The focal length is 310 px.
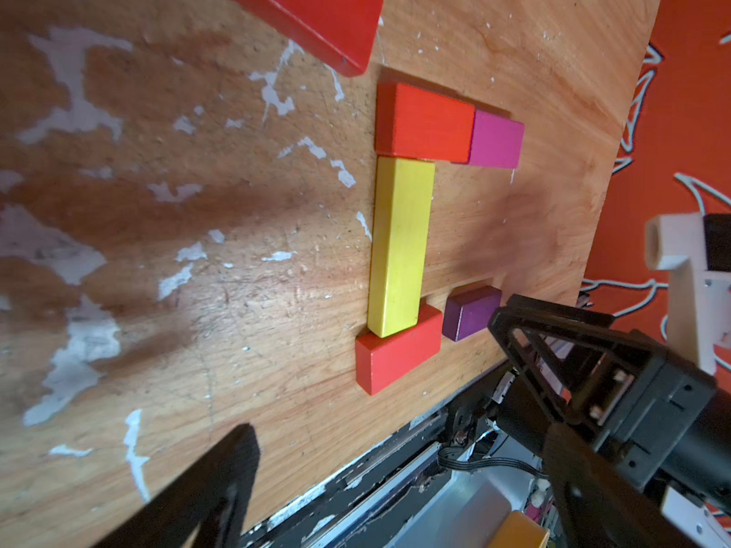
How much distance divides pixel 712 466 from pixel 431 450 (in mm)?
194

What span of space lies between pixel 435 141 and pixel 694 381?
164 millimetres

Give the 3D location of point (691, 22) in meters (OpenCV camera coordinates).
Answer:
(0.449, -0.325, 0.363)

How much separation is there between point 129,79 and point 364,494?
261 millimetres

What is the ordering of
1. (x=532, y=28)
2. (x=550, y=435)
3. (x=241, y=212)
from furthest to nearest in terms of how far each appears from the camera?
(x=532, y=28) → (x=241, y=212) → (x=550, y=435)

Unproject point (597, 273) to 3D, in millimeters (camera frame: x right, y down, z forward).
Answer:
(411, 0, 500)

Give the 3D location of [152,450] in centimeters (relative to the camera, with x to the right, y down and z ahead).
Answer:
(-7.9, 6.2, 12.8)

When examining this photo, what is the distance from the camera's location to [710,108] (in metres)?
0.36

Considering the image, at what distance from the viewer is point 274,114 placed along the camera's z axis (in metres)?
0.12

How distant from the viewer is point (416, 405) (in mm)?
239

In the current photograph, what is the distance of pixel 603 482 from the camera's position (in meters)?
0.06

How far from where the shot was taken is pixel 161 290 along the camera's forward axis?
0.11m

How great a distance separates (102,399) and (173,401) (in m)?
0.02

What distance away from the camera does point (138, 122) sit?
0.10 metres

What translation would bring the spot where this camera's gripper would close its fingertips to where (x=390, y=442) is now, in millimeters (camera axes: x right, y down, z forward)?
(9, 72, 141)

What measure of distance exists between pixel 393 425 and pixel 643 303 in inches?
19.29

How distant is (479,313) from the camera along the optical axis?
0.763 ft

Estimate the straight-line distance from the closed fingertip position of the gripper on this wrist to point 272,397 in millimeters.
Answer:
80

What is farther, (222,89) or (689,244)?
(689,244)

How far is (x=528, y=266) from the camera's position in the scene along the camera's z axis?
0.994 feet

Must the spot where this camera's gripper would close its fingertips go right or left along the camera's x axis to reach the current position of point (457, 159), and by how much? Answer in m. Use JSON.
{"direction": "right", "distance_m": 0.041}

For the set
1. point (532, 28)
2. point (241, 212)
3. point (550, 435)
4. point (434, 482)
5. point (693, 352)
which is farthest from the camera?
point (434, 482)

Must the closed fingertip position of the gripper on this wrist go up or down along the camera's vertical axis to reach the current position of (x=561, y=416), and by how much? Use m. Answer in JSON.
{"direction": "down", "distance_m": 0.031}

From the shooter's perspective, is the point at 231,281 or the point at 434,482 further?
the point at 434,482

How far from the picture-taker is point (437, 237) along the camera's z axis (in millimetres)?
196
